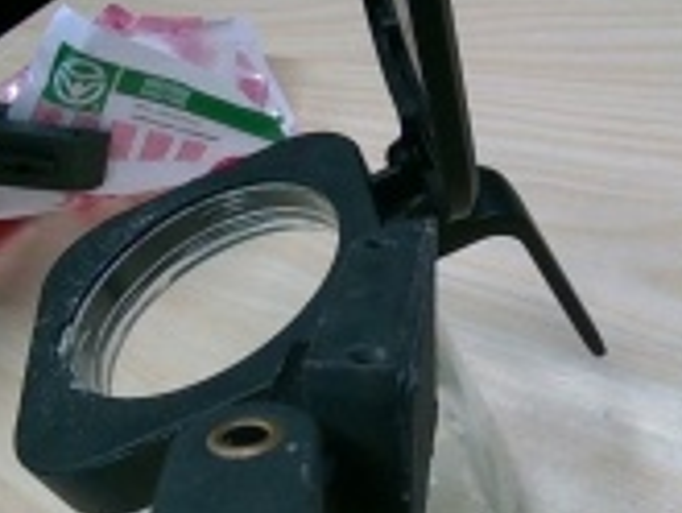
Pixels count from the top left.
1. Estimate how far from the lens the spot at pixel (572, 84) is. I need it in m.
0.321 meters
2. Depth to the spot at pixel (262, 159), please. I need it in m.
0.199 meters
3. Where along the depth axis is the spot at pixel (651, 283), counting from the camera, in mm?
237 millimeters
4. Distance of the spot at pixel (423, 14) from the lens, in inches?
3.8 inches
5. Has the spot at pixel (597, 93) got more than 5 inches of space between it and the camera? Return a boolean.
true
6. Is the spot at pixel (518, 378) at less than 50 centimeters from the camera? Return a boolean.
true
